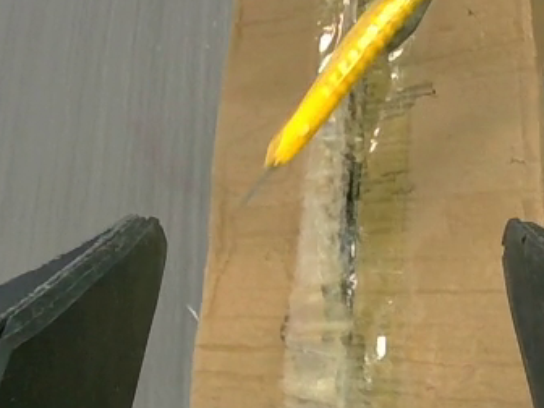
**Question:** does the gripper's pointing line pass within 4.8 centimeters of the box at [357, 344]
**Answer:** No

